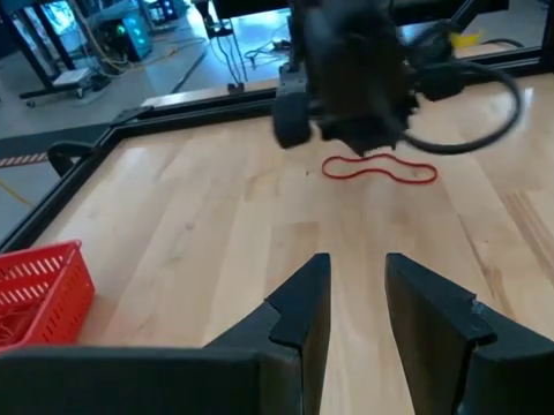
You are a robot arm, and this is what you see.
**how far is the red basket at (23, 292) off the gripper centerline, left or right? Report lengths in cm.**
left: 29.8

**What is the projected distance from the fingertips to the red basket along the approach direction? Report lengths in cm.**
20.7

